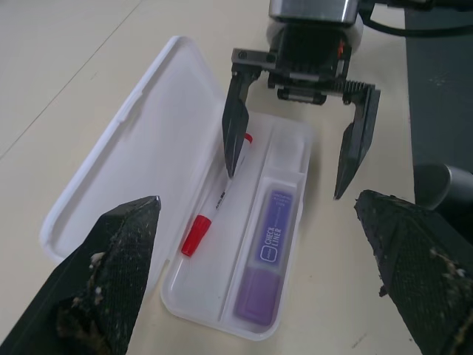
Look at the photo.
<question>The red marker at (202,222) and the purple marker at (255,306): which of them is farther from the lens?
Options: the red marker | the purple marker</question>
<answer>the red marker</answer>
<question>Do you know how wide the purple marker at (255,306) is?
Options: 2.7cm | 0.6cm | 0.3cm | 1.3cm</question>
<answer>2.7cm</answer>
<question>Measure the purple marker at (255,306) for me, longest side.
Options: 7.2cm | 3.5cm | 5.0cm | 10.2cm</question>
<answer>10.2cm</answer>
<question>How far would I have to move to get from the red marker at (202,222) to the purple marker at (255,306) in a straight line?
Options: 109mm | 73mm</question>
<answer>73mm</answer>
